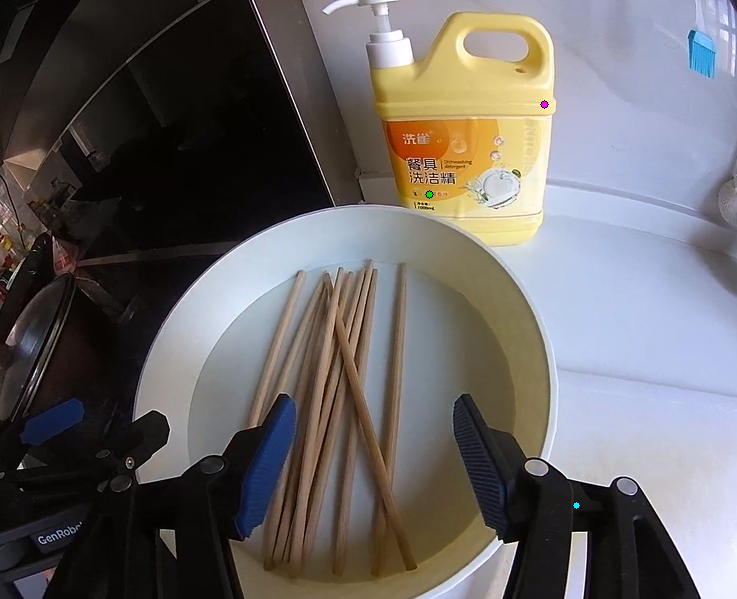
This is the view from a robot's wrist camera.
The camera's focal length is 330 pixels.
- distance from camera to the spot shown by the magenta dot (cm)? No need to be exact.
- 18 centimeters
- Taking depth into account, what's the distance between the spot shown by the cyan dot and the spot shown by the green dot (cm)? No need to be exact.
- 25 centimeters
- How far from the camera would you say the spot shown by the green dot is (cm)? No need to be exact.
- 26 centimeters
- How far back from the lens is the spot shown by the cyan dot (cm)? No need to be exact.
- 6 centimeters
